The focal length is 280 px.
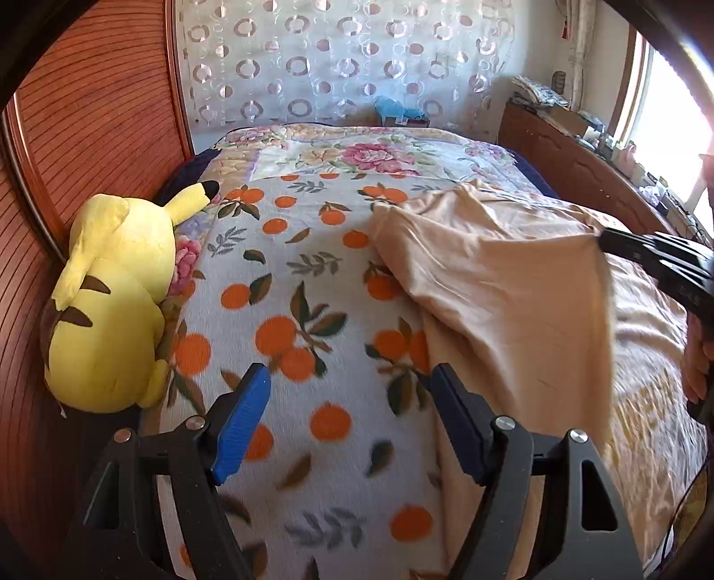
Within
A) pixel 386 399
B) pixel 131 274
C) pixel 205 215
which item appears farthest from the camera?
pixel 205 215

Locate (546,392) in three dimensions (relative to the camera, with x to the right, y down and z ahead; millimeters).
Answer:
(110, 51, 120)

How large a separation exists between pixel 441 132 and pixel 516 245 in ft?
4.158

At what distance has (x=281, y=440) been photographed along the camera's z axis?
123 millimetres

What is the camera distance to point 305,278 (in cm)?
18.5

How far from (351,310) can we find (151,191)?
833mm

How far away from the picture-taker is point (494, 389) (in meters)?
0.128

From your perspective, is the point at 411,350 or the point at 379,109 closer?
the point at 411,350

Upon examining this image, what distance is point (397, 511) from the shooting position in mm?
103

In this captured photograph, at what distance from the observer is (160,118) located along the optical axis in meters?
0.591

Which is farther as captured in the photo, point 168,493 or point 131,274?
point 131,274

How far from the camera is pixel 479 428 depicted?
7.0cm

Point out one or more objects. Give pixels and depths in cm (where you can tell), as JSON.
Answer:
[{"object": "floral quilt", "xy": [357, 154], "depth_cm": 90.4}, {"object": "brown wooden cabinet", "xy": [575, 165]}, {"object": "yellow plush toy", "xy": [110, 303]}, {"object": "orange-fruit print blanket", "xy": [285, 321], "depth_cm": 16.4}, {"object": "reddish ribbed wooden panel", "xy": [89, 115]}, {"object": "bright window", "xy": [669, 115]}]

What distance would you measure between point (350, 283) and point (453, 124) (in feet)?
6.886

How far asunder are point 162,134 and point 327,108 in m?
1.275

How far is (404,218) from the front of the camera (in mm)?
170

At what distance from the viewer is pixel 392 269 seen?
0.574ft

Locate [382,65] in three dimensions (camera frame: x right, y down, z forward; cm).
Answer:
(21.3, -154.2, 131.4)
